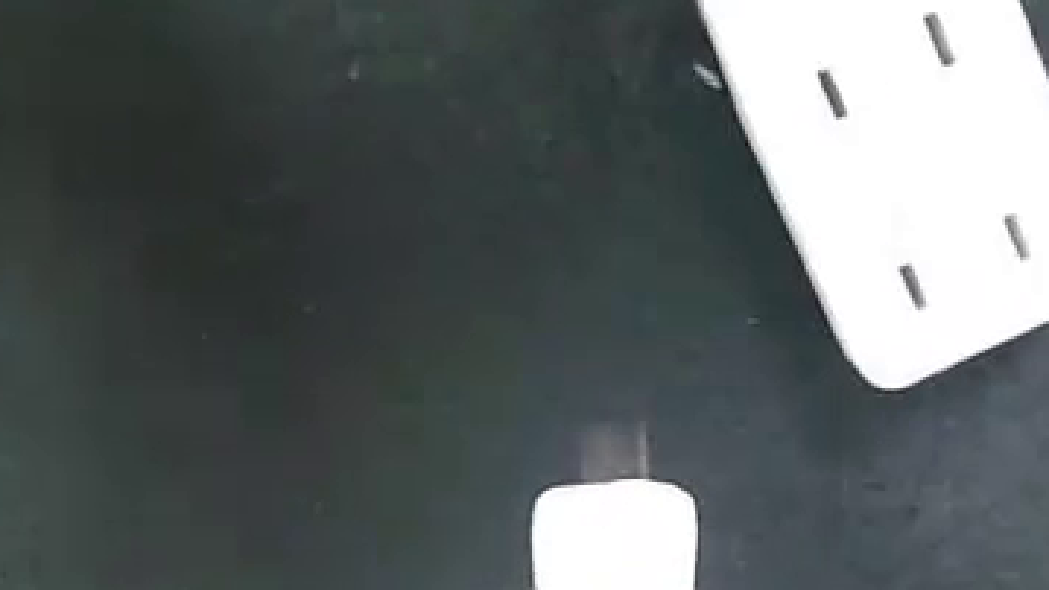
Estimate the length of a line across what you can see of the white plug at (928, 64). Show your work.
True size: about 3.1 cm
Edges: (751, 143), (1026, 22)
Size in the image = sqrt((1026 - 751)^2 + (143 - 22)^2) = 300 px
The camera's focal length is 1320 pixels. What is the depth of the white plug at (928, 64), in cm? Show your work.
Distance = focal length * true size / size in the image = 1320 * 3.1 / 300 = 13.6 cm
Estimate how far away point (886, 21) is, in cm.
13.6
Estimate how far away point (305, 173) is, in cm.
15.9
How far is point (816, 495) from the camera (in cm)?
17.0
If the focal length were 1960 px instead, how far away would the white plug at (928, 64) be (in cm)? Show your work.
Distance = focal length * true size / size in the image = 1960 * 3.1 / 300 = 20.3 cm
